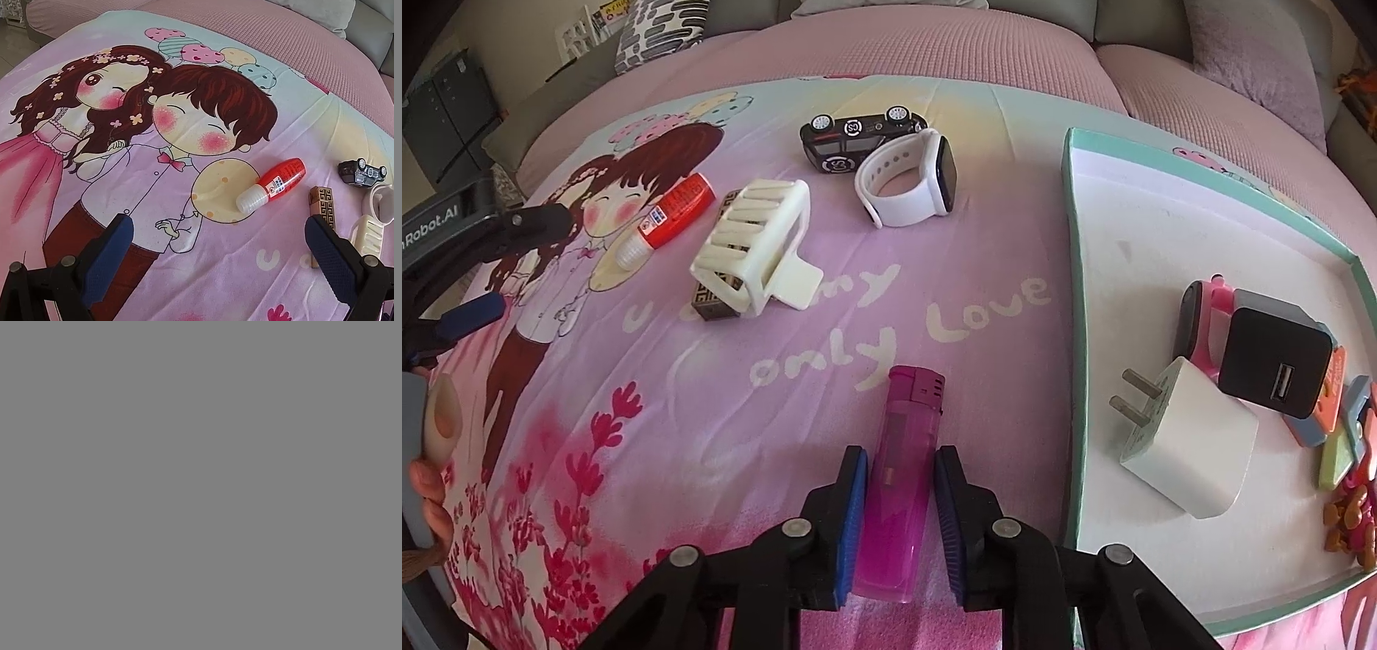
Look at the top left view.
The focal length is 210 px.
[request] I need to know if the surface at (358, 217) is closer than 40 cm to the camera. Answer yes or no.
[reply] Yes.
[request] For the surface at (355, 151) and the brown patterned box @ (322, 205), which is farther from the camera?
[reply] The surface at (355, 151).
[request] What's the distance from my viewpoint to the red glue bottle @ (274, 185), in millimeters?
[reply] ~174 mm.
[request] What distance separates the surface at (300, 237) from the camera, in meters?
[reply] ~0.170 m.
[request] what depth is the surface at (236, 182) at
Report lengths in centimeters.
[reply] ~19.2 cm.
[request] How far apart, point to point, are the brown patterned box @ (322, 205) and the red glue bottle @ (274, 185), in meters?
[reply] ~0.058 m.
